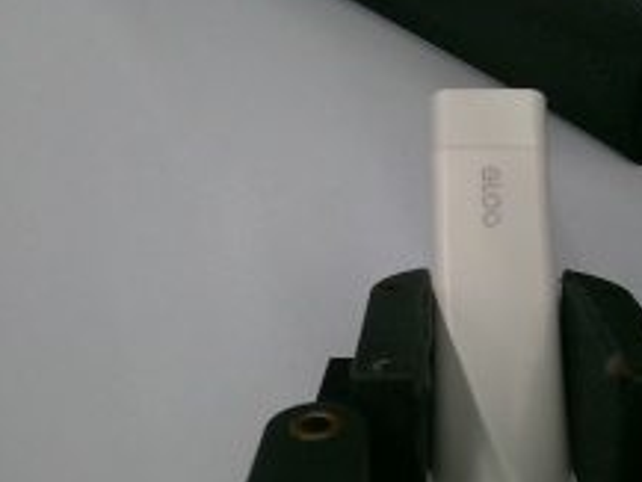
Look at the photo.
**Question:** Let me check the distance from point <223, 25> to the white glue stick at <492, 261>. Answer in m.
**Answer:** 0.154 m

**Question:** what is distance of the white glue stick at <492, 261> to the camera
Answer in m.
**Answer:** 0.102 m

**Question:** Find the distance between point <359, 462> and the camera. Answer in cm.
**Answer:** 6.5 cm

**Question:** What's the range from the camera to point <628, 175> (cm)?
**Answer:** 17.6 cm

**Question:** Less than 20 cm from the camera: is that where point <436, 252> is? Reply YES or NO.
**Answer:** YES

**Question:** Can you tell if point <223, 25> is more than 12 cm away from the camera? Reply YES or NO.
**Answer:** YES

